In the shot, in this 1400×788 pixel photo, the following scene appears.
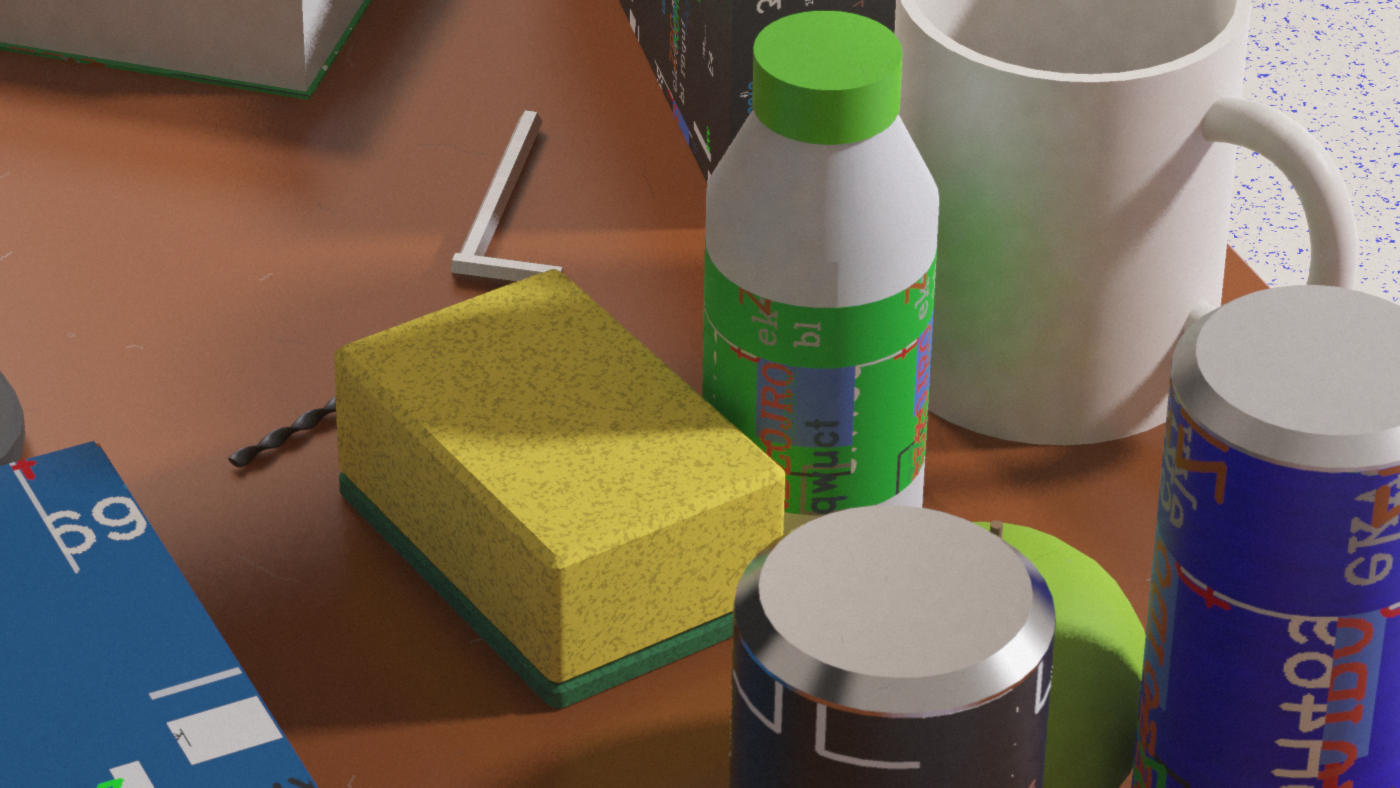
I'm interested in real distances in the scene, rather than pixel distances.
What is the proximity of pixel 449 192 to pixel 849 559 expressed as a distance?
0.344 meters

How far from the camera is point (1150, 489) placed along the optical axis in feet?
3.229

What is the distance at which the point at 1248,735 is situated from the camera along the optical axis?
32.10 inches

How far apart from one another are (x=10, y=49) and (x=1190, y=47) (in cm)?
30.3

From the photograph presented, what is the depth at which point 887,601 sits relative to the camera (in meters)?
0.739

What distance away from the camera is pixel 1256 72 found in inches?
95.72

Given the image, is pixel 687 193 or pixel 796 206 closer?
pixel 796 206

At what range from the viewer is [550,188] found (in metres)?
1.075

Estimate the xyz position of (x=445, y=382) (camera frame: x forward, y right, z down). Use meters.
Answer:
(0.945, -0.053, -0.002)

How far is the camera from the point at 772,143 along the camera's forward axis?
35.90 inches

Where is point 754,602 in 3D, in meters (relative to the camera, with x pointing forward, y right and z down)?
(0.740, 0.009, 0.034)

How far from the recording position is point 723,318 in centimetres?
93.4

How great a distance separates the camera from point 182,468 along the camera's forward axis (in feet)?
3.232

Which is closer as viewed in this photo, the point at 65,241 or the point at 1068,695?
the point at 1068,695

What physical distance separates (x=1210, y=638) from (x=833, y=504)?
0.156 m

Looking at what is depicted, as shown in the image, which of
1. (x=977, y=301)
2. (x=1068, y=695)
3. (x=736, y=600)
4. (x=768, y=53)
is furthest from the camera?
(x=977, y=301)

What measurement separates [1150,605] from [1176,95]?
0.159 meters
